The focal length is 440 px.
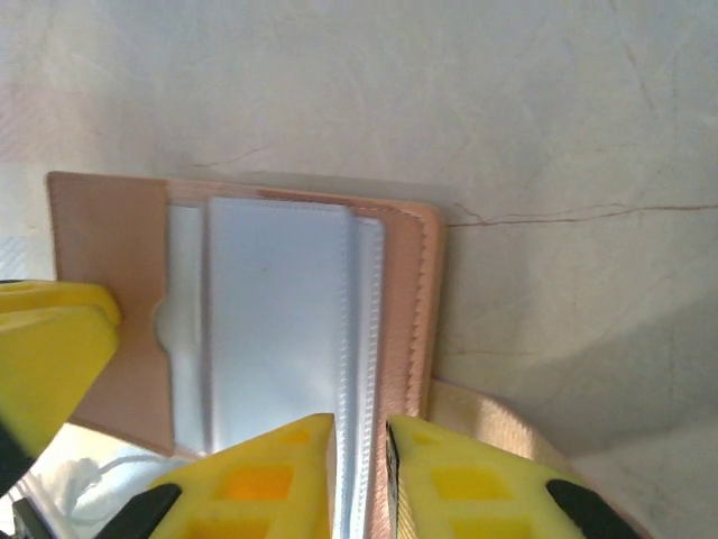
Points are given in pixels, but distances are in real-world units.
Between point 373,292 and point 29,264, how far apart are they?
0.29 metres

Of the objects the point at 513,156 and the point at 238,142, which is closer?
the point at 513,156

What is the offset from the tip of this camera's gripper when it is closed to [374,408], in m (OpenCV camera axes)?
(0.004, -0.001, 0.017)

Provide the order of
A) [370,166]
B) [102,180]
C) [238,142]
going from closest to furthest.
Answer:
[370,166] → [238,142] → [102,180]

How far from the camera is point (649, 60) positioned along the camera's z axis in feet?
0.23

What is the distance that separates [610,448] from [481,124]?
0.222 feet

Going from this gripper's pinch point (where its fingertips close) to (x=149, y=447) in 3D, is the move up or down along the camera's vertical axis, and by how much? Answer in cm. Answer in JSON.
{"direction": "down", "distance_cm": 3.4}

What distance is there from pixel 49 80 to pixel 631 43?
0.26 meters

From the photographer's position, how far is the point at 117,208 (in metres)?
0.16

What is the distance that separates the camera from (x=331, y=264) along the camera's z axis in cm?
11.1

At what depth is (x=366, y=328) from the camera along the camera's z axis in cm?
10.8

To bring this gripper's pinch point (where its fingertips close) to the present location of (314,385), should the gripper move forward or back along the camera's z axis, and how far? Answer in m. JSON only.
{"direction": "forward", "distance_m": 0.027}

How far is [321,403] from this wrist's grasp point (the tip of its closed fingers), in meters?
0.03

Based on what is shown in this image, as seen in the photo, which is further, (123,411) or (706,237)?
(123,411)

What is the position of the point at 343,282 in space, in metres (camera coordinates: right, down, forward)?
(-0.002, 0.003, 0.109)

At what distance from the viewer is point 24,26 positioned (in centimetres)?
23.9

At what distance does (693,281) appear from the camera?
0.234 feet

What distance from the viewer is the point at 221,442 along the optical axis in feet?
0.49

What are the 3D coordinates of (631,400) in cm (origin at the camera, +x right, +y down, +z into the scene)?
(5.0, 2.3, 7.9)

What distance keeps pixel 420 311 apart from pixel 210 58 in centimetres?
10.8

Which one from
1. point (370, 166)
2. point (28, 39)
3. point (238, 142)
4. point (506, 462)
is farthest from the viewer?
point (28, 39)

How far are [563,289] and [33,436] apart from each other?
0.13 metres

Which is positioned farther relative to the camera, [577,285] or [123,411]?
[123,411]

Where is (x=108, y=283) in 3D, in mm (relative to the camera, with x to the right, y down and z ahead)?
(-92, 5, 164)

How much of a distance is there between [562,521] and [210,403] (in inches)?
4.79

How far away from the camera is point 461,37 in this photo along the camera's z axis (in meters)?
0.09

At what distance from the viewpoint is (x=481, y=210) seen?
9.2cm
